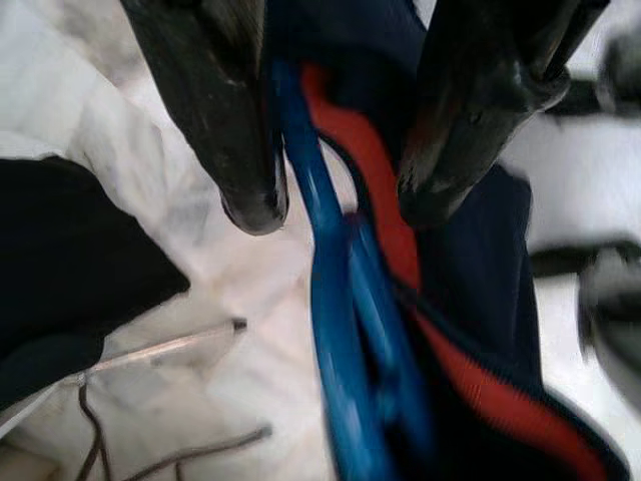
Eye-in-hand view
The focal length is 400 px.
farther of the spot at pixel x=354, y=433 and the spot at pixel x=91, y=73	the spot at pixel x=91, y=73
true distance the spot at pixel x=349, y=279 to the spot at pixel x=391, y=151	38 mm
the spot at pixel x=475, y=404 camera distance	90 mm
